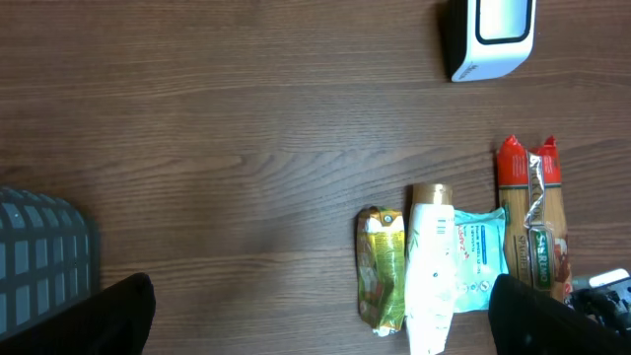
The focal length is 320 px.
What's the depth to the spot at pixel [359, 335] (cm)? 40.1
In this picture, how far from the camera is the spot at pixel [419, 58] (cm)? 44.3
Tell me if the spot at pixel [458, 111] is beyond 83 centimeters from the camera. no
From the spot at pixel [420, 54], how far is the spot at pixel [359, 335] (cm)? 38.3
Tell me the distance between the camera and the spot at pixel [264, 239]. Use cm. 40.0
